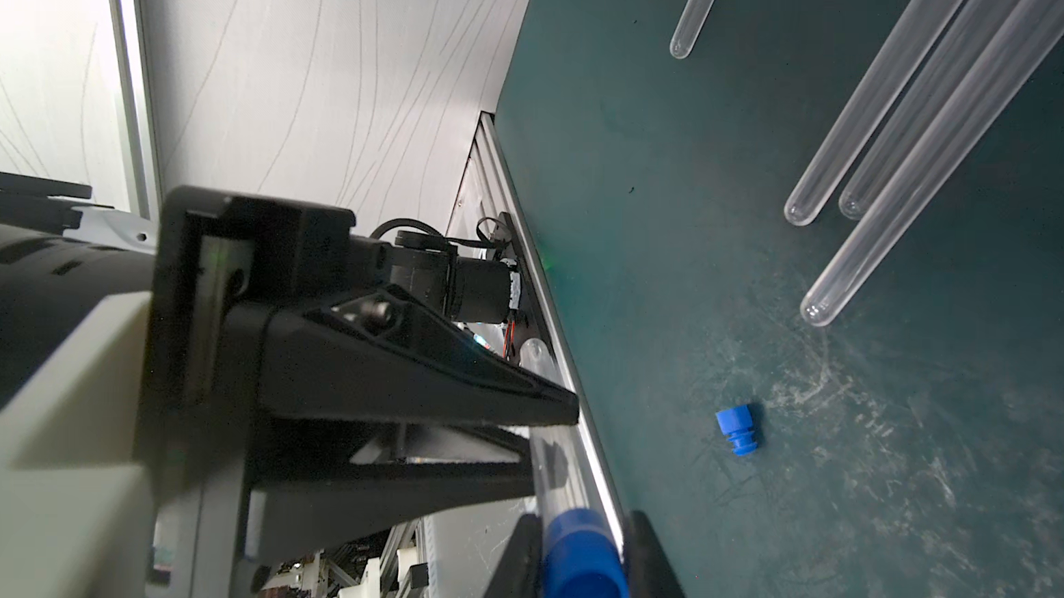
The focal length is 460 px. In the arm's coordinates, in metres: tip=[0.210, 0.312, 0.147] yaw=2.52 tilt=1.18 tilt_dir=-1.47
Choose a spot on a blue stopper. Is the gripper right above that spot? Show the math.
Blue stopper: pixel (582, 578)
Where the gripper would land: (911, 497)
Offset right in the picture: about 0.018 m, ignoring height (the point only appears left of the landing spot because of the viewpoint)
Offset up in the picture: about -0.001 m
Picture right, in the arm's axes = (cos(yaw), sin(yaw)) = (cos(2.52), sin(2.52)) = (-0.813, 0.582)
Picture up, in the arm's axes = (-sin(yaw), cos(yaw)) = (-0.582, -0.813)
Move = offset right * picture right + offset up * picture up = 0.018 * (-0.813, 0.582) + (-0.001) * (-0.582, -0.813) = (-0.014, 0.011) m
New position = tip + move = (0.210, 0.312) + (-0.014, 0.011) = (0.196, 0.323) m
Distance to move = sqrt((-0.014)^2 + 0.011^2) = 0.018 m
Lined up (within 0.02 m)? 0.018 < 0.02, so yes
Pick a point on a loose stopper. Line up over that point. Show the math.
Loose stopper: pixel (738, 427)
Where the gripper would land: (911, 497)
Offset right in the picture: about -0.063 m
Offset up in the picture: about 0.024 m
Picture right, in the arm's axes = (cos(yaw), sin(yaw)) = (cos(2.52), sin(2.52)) = (-0.813, 0.582)
Picture up, in the arm's axes = (-sin(yaw), cos(yaw)) = (-0.582, -0.813)
Move = offset right * picture right + offset up * picture up = -0.063 * (-0.813, 0.582) + 0.024 * (-0.582, -0.813) = (0.037, -0.056) m
New position = tip + move = (0.210, 0.312) + (0.037, -0.056) = (0.247, 0.256) m
Distance to move = sqrt(0.037^2 + (-0.056)^2) = 0.067 m
Already lined up (within 0.02 m)? 0.067 >= 0.02, so no
